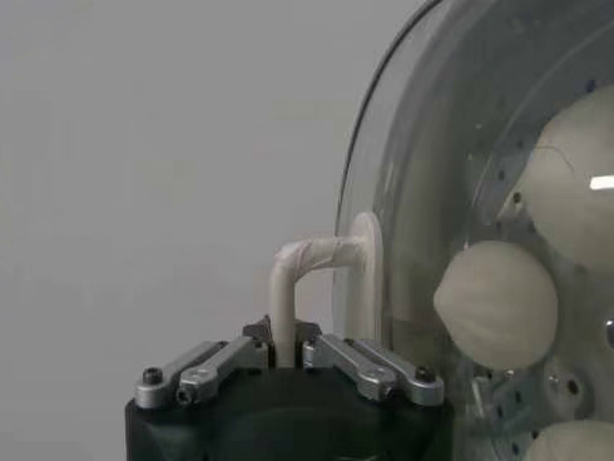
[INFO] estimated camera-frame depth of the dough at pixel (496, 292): 22 cm
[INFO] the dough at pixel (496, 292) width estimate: 6 cm
